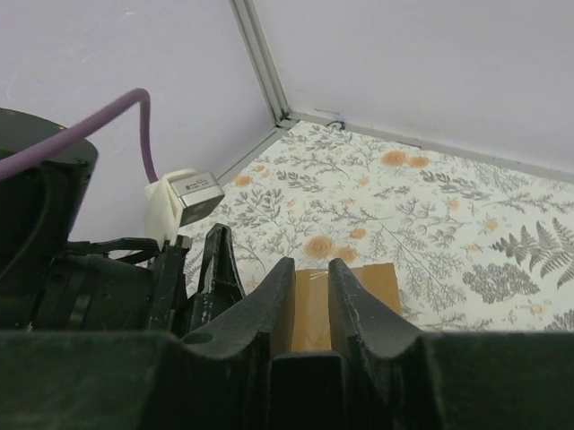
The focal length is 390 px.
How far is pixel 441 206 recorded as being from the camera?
0.509 m

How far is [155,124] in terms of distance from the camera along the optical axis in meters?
0.674

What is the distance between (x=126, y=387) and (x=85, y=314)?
0.698 ft

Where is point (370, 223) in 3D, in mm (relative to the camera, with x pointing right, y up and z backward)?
(115, -12, -525)

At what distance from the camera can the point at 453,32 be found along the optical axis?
0.483m

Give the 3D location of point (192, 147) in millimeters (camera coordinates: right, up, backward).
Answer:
(-175, 126, -739)

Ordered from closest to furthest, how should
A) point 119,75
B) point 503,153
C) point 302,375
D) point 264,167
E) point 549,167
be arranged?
point 302,375, point 549,167, point 503,153, point 119,75, point 264,167

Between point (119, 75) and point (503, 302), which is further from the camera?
point (119, 75)

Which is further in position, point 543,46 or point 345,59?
point 345,59

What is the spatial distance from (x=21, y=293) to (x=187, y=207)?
11.0cm

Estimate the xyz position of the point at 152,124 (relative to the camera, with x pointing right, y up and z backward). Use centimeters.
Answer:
(-22.6, 15.2, -67.1)

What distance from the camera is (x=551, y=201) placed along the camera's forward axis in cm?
46.2

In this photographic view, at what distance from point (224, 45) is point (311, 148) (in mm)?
247

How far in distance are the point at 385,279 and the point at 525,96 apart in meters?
0.343

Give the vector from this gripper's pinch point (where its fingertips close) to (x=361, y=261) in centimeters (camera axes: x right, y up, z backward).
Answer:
(8.5, -3.8, -33.4)

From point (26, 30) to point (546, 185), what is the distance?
69.8 centimetres

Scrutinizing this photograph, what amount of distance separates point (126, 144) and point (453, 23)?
51.9 cm

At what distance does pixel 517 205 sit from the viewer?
1.551ft

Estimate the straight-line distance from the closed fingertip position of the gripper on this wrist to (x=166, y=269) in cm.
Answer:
12.4

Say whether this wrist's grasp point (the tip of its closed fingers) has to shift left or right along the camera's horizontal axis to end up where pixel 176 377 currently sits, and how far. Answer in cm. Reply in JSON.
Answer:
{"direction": "left", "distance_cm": 1.9}

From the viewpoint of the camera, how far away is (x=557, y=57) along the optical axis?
16.50 inches

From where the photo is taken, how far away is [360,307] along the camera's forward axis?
0.305 ft

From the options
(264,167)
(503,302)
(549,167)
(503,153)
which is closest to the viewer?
(503,302)

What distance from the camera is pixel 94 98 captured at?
1.955 feet

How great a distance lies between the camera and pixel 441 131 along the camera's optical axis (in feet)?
1.970

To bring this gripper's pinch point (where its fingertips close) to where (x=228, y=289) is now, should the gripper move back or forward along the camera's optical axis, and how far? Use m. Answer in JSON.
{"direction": "forward", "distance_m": 0.096}

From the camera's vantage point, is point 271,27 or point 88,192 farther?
point 271,27
